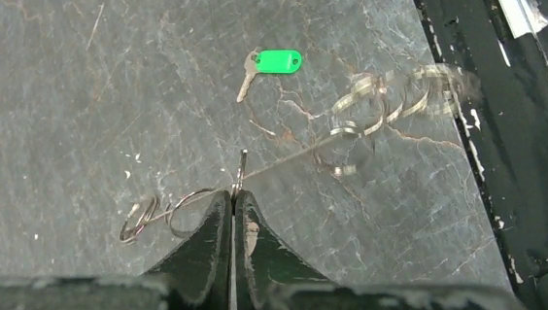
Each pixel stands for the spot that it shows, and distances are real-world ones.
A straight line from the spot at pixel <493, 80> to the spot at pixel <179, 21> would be 33.3 cm long.
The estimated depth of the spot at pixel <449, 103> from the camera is 32.2 cm.
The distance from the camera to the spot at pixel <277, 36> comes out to 40.8 cm.
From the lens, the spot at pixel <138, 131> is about 49.0 cm away.
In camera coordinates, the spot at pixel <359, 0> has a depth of 37.0 cm.
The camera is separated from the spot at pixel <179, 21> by 48.1 cm.
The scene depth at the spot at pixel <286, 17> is 40.6 cm.
